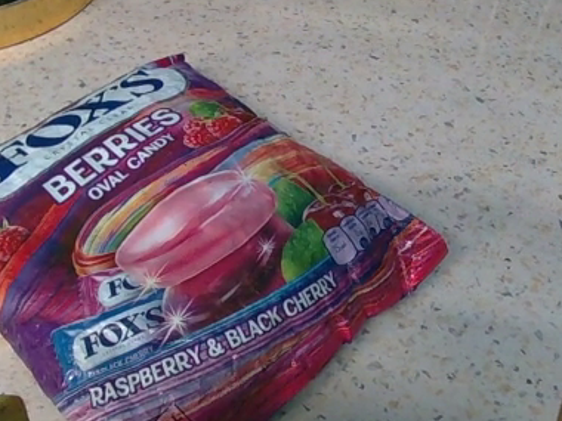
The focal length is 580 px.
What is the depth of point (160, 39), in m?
0.304
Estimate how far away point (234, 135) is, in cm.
20.4
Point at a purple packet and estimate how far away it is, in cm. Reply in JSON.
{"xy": [178, 279], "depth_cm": 16.5}
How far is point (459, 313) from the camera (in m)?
0.196
